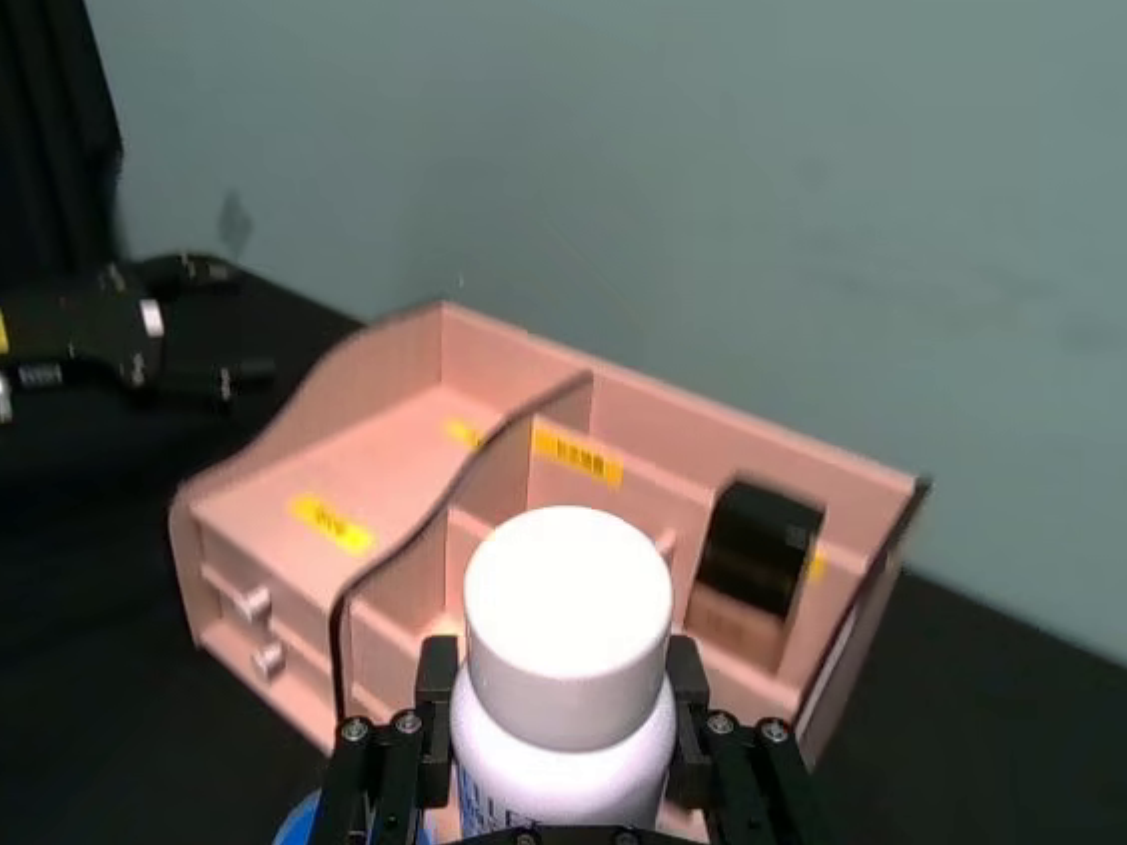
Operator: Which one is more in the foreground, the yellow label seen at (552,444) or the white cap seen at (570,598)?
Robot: The white cap.
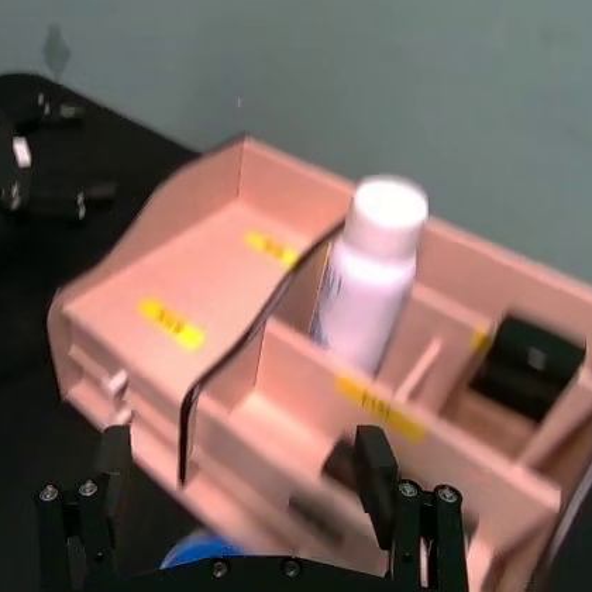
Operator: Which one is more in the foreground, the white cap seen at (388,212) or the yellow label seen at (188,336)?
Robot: The white cap.
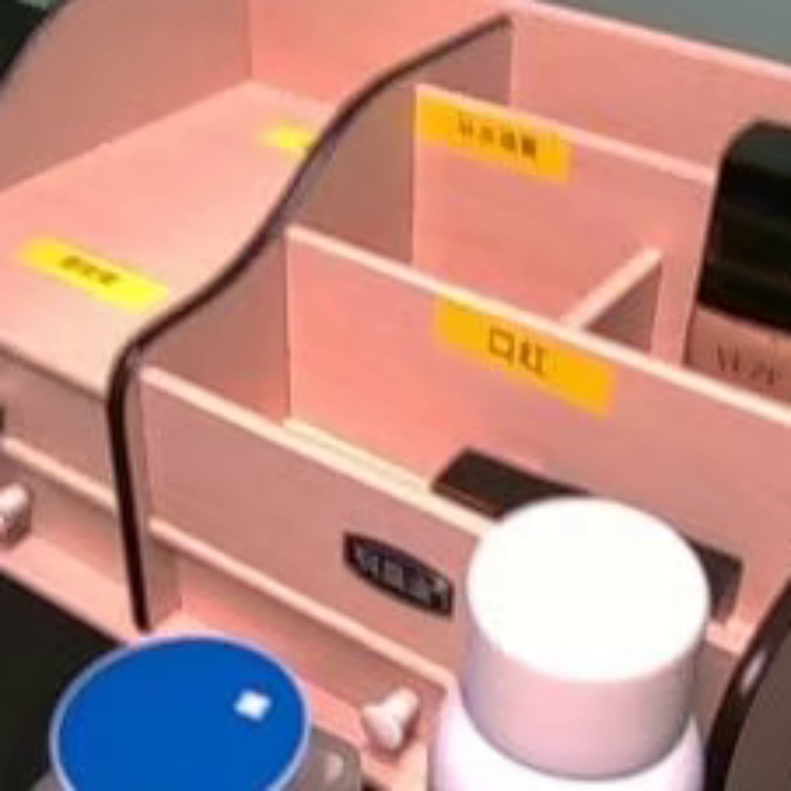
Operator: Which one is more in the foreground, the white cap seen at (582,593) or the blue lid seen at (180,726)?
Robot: The white cap.
